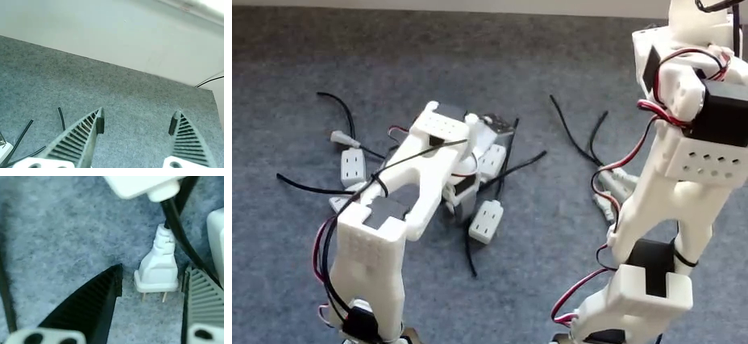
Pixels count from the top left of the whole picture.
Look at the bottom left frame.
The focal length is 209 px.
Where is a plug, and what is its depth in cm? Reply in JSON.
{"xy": [157, 268], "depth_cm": 10.9}
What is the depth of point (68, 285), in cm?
12.2
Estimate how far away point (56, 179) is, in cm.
8.4
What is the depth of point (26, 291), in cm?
12.1
